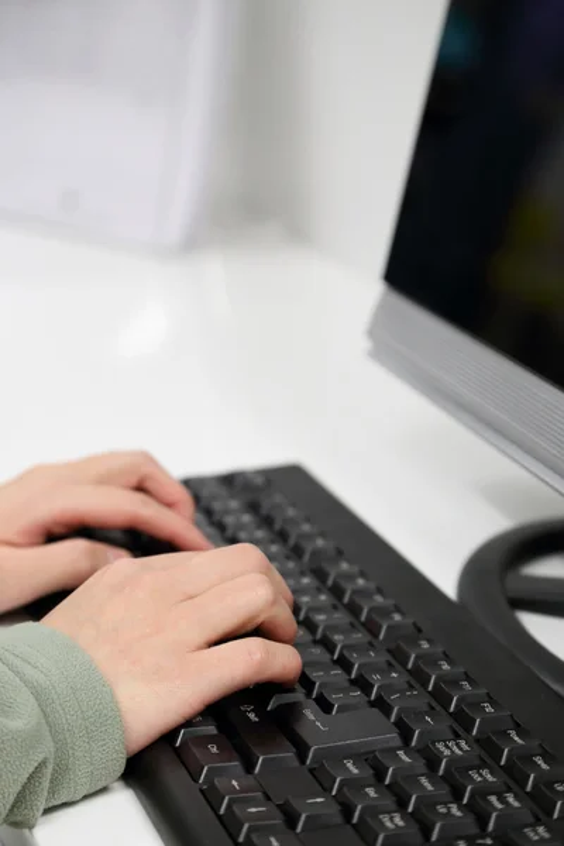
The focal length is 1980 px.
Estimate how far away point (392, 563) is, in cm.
68.5
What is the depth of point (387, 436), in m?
0.832
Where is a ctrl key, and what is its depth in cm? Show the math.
Pixel: (209, 757)
Opposite edges: (176, 750), (241, 766)
Apparent size = sqrt((241 - 176)^2 + (766 - 750)^2) = 67 px
Actual size: about 1.9 cm
Distance = focal length * actual size / apparent size = 1980 * 1.9 / 67 = 56.1 cm
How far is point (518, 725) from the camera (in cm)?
59.1
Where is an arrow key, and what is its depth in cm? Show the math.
Pixel: (312, 812)
Opposite edges: (284, 811), (341, 814)
Apparent size = sqrt((341 - 284)^2 + (814 - 811)^2) = 57 px
Actual size: about 1.6 cm
Distance = focal length * actual size / apparent size = 1980 * 1.6 / 57 = 55.6 cm
